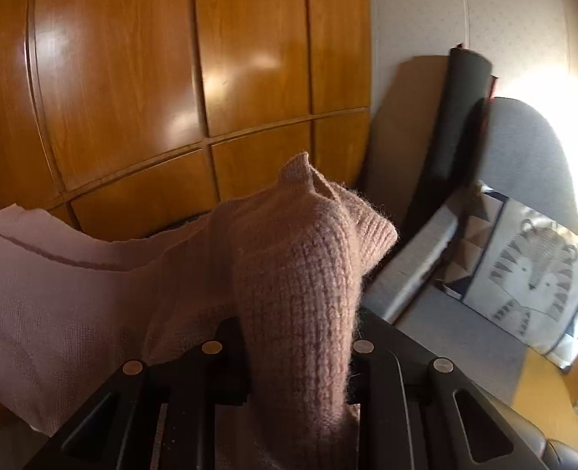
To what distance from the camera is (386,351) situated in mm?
70

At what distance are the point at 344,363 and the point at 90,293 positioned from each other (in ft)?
0.568

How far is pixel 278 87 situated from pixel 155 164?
1.439 feet

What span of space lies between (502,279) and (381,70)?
0.923 metres

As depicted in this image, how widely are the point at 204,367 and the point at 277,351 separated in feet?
0.073

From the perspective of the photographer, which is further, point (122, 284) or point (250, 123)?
point (250, 123)

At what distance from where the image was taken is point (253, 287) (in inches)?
2.85

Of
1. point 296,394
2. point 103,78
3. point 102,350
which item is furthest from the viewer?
point 103,78

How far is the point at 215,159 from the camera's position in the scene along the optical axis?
716 millimetres

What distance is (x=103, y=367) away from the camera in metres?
0.118

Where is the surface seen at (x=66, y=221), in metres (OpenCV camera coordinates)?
(-0.536, -0.029, 0.475)

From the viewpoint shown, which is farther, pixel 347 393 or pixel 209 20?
pixel 209 20

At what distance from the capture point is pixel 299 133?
0.884 m

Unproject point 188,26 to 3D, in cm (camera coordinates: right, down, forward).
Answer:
(-24.5, -51.1, 46.7)

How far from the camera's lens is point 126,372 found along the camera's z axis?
62mm

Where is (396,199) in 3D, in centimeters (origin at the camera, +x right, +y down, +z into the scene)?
(49.6, -16.4, 115.2)

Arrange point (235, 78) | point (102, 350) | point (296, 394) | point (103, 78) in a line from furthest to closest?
point (235, 78)
point (103, 78)
point (102, 350)
point (296, 394)

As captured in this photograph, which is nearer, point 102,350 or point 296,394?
point 296,394

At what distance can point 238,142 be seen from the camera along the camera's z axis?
0.741 metres

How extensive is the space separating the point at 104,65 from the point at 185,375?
64.5cm

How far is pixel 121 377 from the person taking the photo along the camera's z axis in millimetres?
60

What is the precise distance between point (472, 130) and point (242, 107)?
27.04 inches

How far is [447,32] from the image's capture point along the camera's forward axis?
604 millimetres
